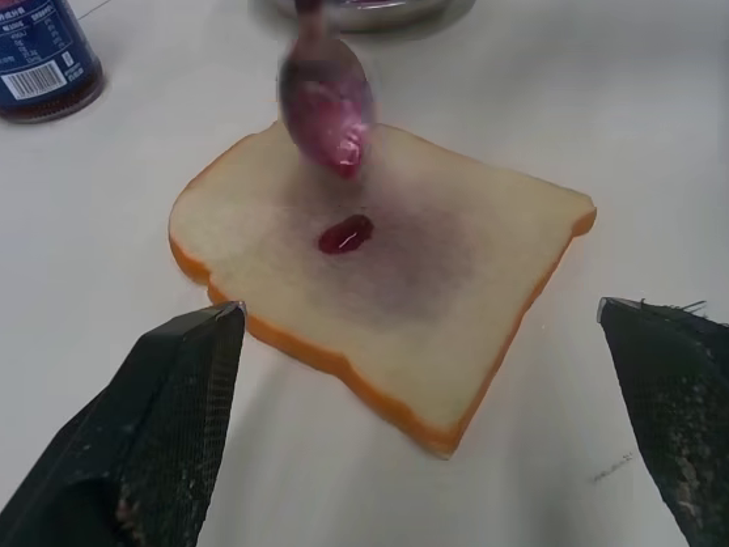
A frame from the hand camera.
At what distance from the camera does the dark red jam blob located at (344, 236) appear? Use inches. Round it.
7 inches
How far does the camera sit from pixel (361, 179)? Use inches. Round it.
8 inches
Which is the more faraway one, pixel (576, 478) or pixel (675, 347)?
Pixel (576, 478)
